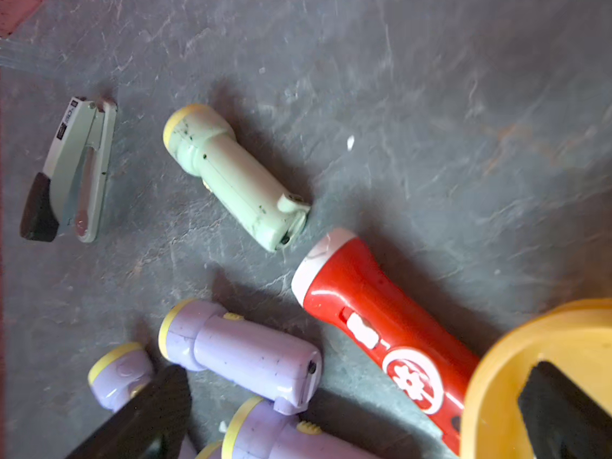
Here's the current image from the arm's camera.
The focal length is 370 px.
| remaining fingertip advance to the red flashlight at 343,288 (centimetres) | 8.3 |
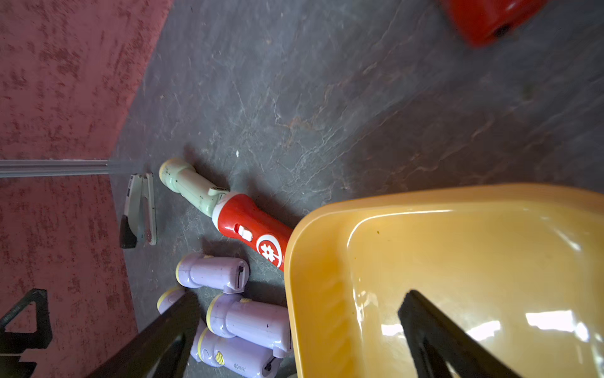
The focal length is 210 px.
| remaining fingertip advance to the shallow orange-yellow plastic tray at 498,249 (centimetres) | 3.4 |
